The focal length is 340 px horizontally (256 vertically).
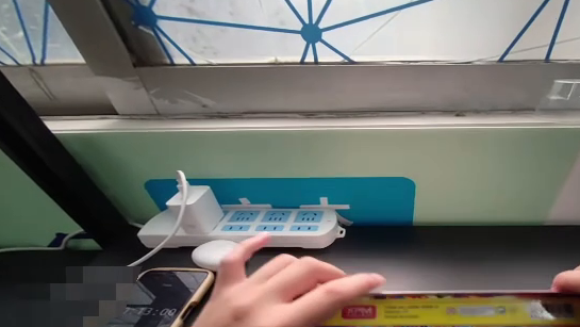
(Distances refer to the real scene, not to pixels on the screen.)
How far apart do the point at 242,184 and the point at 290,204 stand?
7.0 cm

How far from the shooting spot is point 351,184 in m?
0.43

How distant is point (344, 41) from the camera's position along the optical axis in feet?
1.39

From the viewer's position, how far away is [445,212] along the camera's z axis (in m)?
0.41

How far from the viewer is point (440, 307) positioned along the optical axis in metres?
0.19

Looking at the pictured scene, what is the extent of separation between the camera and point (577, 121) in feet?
1.08

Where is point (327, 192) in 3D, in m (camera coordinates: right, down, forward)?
(0.048, 0.049, 0.447)

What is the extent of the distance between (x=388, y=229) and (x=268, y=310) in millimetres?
314

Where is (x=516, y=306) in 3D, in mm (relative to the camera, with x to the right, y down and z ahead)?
(146, 120, 174)

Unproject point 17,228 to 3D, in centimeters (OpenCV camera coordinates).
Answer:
(-45.8, 16.1, 69.6)

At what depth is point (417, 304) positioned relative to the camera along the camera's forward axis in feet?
0.64

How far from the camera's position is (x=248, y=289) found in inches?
7.61

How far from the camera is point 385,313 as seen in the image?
19.7 centimetres

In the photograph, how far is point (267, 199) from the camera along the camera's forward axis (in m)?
0.47
